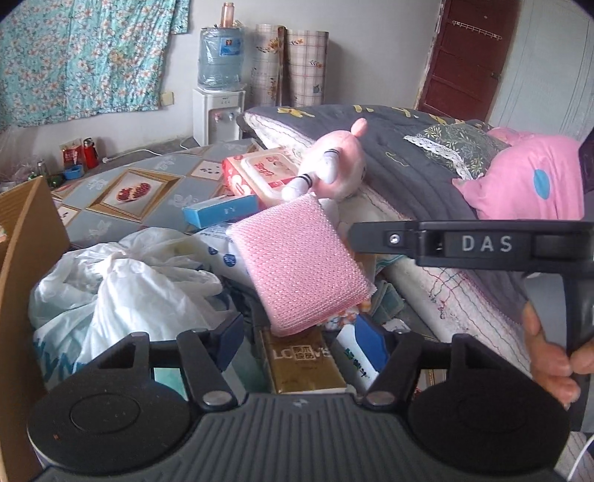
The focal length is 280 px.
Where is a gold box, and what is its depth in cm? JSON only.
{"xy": [304, 363], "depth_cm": 19.3}
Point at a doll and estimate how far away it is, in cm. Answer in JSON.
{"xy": [334, 163], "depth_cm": 27.1}
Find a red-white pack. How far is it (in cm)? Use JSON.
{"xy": [256, 171], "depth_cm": 37.0}
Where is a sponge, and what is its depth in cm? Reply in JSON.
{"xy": [297, 260], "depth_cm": 22.0}
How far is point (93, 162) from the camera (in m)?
1.295
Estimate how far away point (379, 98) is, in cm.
225.0
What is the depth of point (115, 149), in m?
1.414
